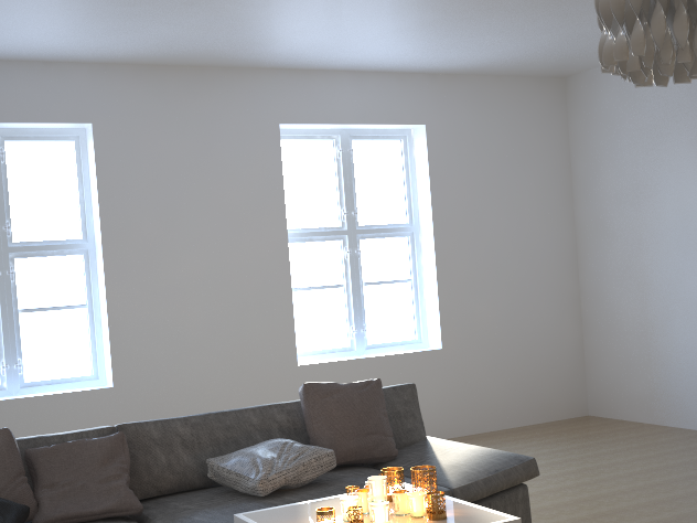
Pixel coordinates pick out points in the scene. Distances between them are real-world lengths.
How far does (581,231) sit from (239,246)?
9.65ft

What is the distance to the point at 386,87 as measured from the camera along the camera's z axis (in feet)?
24.1

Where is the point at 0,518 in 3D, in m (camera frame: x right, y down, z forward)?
(-1.19, 0.88, 3.32)

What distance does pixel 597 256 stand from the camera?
309 inches

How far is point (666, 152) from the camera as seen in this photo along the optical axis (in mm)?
7136

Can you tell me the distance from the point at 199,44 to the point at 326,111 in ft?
4.25

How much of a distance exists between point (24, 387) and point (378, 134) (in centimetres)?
318

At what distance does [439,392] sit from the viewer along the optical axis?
24.3ft

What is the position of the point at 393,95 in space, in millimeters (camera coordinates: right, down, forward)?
(334, -1239, 7366)

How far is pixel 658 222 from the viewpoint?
7238mm

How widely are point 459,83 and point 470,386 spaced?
92.6 inches

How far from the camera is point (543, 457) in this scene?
21.1 feet

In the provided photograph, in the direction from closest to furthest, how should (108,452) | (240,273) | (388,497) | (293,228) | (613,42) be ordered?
(613,42)
(388,497)
(108,452)
(240,273)
(293,228)

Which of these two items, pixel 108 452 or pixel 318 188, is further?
pixel 318 188

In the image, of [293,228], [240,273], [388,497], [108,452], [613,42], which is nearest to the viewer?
[613,42]

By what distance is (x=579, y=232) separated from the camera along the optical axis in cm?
803

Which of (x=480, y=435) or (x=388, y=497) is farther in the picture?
(x=480, y=435)

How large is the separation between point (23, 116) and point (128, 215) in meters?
0.89

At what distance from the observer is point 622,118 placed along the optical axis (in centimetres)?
752

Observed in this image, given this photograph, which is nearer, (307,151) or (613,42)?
(613,42)

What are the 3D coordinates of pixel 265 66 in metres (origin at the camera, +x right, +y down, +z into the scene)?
(-0.58, -1.35, 6.85)

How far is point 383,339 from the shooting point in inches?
296

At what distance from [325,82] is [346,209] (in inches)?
37.3
